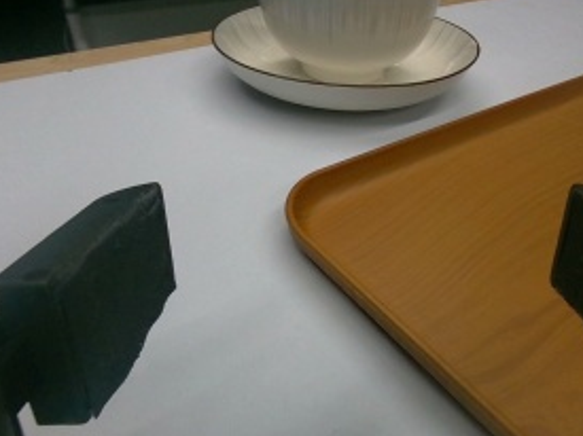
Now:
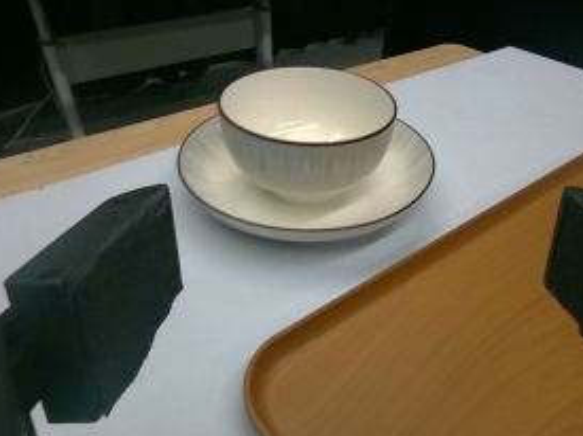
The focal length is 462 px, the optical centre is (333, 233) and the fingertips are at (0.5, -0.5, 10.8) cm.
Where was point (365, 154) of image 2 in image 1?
[410, 19]
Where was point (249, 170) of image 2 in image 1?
[289, 38]
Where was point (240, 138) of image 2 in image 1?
out of view
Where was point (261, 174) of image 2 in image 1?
[302, 36]
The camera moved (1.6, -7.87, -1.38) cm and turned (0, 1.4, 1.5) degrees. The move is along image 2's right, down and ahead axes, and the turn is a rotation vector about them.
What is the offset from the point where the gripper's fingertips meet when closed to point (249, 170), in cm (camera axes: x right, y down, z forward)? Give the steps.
Match in image 1: (289, 38)
Lens distortion: small
Corrected for the turn = (289, 38) rotated by (0, -1.4, -1.5) degrees = (272, 39)
Disparity in y = 39 - 170 = -131 px
Pixels from centre = 39 - 233 = -194 px
Depth = (focal length * move down - pixels from centre * move ahead) / disparity = (462 * (-7.87) - (-194) * (-1.38)) / (-131) = (-3635.94 - 267.72) / (-131) = -3903.66 / (-131) = 29.8 cm
Right of the camera = (x - centre x) * depth / focal length = (249 - 333) * 29.8 / 462 = -5.4 cm
Down from the camera = (y - centre y) * depth / focal length = (170 - 233) * 29.8 / 462 = -4.1 cm
Offset = (right, down, depth) - fingertips = (-5.4, -4.1, 29.8) - (0.5, -0.5, 10.8) = (-5.9, -3.6, 19.0) cm
Between the fingers? no
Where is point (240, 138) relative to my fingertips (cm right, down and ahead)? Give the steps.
Match in image 1: out of view, so can't triangulate
Estimated depth ≈ 27.3 cm
Right of the camera = (x - centre x) * depth / focal length = (240 - 333) * 27.3 / 462 = -5.5 cm
Down from the camera = (y - centre y) * depth / focal length = (138 - 233) * 27.3 / 462 = -5.6 cm
Offset = (right, down, depth) - fingertips = (-5.5, -5.6, 27.3) - (0.5, -0.5, 10.8) = (-6.0, -5.1, 16.5) cm
Between the fingers? no
